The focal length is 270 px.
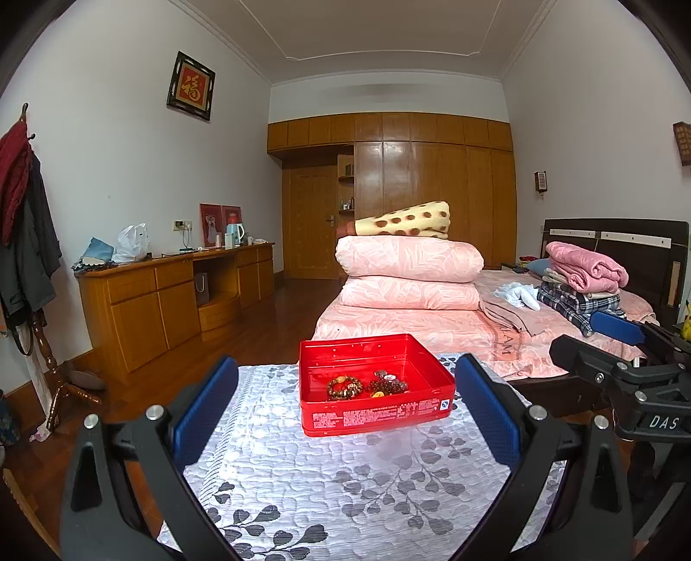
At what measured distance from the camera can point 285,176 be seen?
4.16 metres

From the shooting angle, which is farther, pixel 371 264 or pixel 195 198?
pixel 195 198

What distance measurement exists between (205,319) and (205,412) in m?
2.06

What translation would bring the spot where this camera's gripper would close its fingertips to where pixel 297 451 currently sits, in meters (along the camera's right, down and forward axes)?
(-0.071, 0.204, 0.190)

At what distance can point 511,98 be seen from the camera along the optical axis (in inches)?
101.37

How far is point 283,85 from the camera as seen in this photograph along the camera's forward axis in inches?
131.73

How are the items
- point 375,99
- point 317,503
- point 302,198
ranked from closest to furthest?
point 317,503, point 375,99, point 302,198

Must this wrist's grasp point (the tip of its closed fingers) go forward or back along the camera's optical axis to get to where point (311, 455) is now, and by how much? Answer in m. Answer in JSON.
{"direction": "forward", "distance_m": 0.182}

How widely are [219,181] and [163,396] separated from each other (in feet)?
7.77

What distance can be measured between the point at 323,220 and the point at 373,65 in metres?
2.65

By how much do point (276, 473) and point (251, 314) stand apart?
7.502ft

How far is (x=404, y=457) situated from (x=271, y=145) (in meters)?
4.20

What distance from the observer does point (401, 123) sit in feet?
10.45

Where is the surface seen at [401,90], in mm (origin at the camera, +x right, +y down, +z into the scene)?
(798, -2838, 3096)

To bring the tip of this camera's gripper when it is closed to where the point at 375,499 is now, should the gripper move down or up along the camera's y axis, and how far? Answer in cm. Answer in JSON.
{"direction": "down", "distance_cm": 21.9}

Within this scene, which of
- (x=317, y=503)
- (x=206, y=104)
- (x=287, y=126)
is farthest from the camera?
(x=287, y=126)

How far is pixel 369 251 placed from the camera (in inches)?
44.01

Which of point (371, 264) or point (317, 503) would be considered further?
point (371, 264)

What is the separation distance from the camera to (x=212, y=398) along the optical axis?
0.09 m

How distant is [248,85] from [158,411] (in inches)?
159.91

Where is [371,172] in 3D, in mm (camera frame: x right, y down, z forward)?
(323, -1515, 3402)

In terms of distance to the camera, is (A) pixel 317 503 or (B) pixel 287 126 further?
(B) pixel 287 126

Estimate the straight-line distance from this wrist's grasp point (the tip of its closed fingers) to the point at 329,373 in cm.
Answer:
44.6

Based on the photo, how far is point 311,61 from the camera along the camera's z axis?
9.222 feet

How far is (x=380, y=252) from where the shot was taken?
1.11m

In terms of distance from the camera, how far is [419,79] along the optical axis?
118.31 inches

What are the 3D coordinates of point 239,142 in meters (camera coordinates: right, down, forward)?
(-1.375, -1.793, 2.831)
